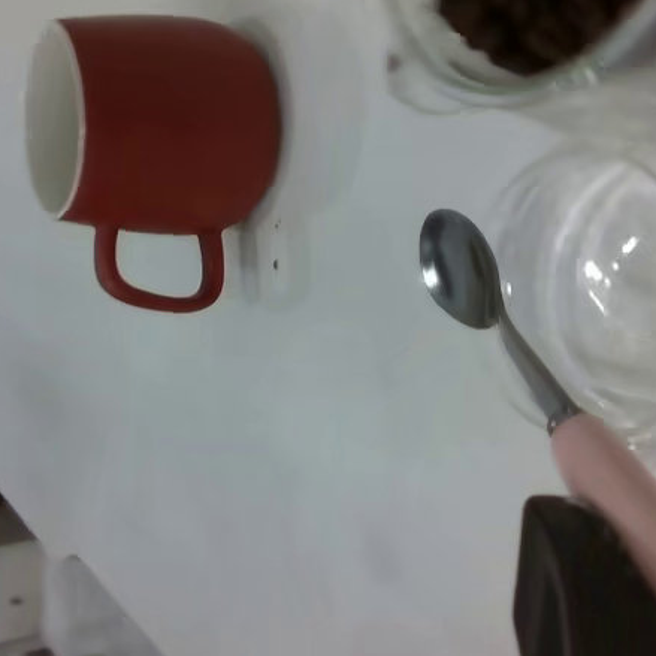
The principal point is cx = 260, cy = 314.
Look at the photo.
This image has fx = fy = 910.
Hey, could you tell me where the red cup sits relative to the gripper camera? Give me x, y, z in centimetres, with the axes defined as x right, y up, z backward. (-4.1, 7.4, -34.6)
